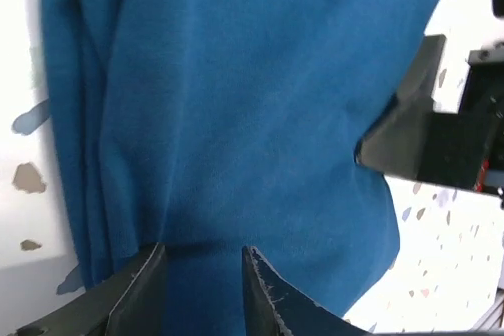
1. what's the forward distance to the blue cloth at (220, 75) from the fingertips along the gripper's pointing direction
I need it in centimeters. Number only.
5.0
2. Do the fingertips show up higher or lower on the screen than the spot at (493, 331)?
higher
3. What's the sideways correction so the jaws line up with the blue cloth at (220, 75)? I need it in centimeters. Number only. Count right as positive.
+0.7
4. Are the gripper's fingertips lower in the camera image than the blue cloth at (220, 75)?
yes
